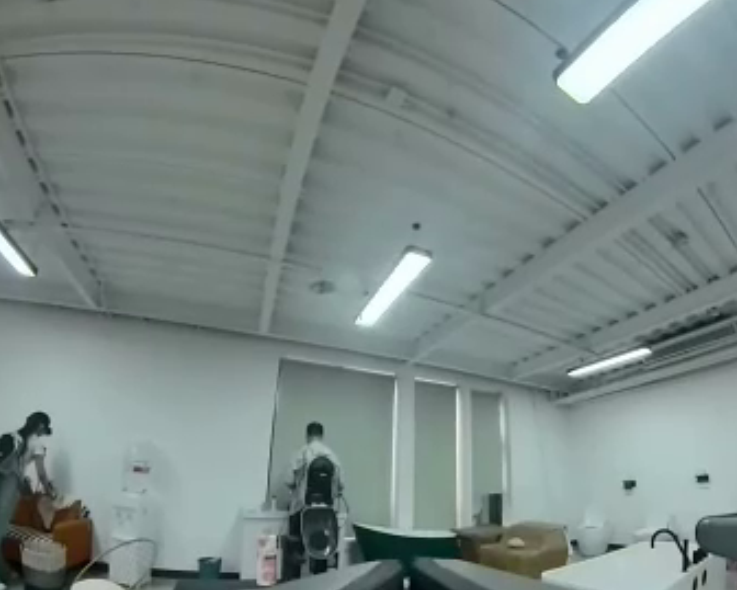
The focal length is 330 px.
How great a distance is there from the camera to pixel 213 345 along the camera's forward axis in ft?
11.698

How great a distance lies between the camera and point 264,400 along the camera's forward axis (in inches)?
136.65

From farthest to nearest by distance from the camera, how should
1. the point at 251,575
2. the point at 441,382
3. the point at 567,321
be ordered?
1. the point at 441,382
2. the point at 567,321
3. the point at 251,575

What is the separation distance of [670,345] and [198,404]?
18.976 ft

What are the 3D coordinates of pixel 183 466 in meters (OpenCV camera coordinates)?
(-1.931, 1.614, 2.822)

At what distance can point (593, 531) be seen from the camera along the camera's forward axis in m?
3.125

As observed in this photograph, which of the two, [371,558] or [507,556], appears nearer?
[507,556]

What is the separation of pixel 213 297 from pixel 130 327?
3.446ft

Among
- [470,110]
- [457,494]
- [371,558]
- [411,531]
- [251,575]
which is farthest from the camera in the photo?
[457,494]

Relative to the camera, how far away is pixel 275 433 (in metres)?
3.362

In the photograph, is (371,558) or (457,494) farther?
(457,494)

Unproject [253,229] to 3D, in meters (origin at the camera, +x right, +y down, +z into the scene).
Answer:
(-0.851, -0.509, 2.497)

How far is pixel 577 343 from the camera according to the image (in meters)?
3.580

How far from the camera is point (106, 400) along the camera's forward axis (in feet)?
9.380

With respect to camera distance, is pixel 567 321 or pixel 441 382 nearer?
pixel 567 321

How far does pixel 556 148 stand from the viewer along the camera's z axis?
1.685 m

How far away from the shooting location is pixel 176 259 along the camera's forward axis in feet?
9.266

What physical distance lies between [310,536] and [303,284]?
2205mm

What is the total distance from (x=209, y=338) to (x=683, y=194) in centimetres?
429.3

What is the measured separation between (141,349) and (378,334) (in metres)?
2.706

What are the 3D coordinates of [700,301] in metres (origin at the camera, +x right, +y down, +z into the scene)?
(3.173, -0.162, 2.373)

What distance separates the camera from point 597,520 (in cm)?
329.1

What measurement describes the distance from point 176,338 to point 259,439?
1459 mm
